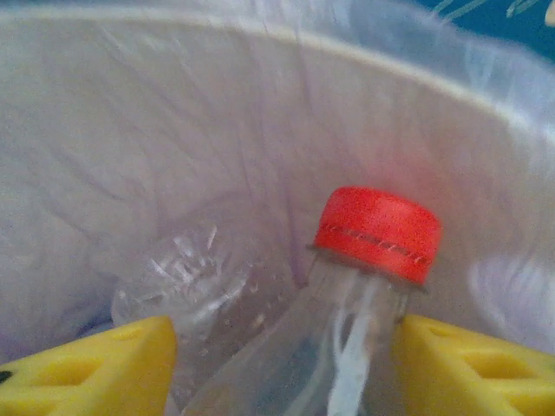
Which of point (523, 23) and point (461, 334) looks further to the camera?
point (523, 23)

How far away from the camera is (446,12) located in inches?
9.55

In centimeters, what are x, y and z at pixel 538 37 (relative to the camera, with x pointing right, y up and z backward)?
(20.8, 13.6, -27.1)

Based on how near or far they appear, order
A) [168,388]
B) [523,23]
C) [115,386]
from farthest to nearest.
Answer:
[523,23] → [168,388] → [115,386]

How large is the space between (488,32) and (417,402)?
28.7cm

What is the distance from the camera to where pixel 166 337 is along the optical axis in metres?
0.09

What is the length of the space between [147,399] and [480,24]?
31.3cm

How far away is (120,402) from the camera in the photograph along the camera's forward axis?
6.6 centimetres

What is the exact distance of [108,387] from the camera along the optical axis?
62mm

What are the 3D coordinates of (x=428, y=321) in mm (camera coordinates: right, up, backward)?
(38, -28, -85)

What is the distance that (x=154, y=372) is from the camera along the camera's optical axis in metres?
0.08

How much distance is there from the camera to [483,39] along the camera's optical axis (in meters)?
0.27

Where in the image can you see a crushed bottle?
[178,273]

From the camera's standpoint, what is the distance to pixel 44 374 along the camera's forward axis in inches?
2.60

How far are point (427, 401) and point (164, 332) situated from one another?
6.5 cm

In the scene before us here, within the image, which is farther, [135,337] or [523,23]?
[523,23]

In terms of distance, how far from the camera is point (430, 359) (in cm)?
7.3

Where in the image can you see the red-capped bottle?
(377, 230)
